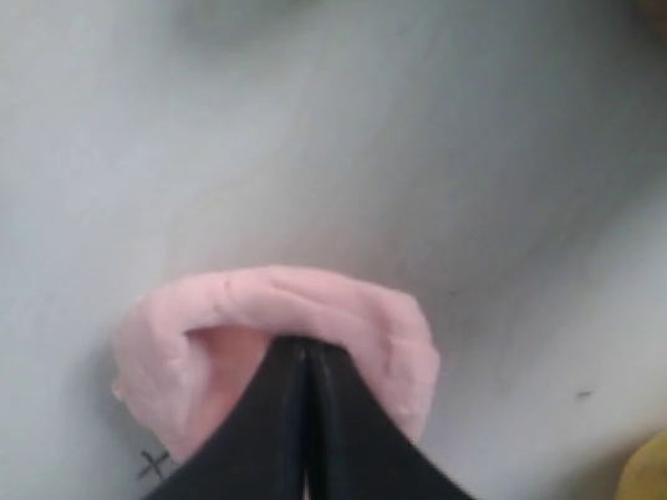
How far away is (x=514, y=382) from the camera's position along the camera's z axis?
6.02 inches

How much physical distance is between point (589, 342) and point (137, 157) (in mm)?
114

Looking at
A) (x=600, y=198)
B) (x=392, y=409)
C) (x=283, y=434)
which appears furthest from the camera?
(x=600, y=198)

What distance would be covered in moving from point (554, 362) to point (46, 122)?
0.13m

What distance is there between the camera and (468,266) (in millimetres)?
144

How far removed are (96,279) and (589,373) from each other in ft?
0.39

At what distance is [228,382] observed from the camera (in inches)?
4.93

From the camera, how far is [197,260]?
0.14 metres

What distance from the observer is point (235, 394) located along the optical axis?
0.411 ft

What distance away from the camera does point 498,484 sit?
16.0cm

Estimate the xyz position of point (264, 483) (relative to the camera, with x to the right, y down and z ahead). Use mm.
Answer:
(-8, 26, 71)

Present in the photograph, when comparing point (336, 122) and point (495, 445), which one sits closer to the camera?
point (336, 122)

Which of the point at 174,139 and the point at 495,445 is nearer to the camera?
the point at 174,139

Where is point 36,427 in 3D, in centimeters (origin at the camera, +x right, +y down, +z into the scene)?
(-6.8, 4.1, 14.1)

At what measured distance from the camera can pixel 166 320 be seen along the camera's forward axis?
0.12m

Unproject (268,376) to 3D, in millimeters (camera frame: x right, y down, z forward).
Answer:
(-10, 20, 98)

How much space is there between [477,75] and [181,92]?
63mm

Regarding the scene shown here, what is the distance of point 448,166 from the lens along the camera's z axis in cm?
13.7

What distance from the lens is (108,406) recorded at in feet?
0.47

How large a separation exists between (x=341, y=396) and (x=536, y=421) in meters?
0.08

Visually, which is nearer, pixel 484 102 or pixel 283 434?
pixel 283 434

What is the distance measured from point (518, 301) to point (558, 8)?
0.07 metres

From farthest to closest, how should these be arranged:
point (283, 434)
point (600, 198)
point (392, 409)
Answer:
point (600, 198) → point (392, 409) → point (283, 434)
